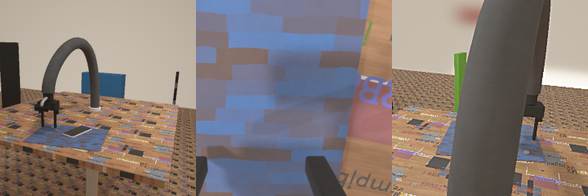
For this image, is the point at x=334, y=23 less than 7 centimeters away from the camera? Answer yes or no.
no
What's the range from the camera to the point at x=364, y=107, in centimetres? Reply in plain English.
Depth: 14 centimeters.
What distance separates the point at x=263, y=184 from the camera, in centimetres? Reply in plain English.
Its depth is about 14 centimeters.
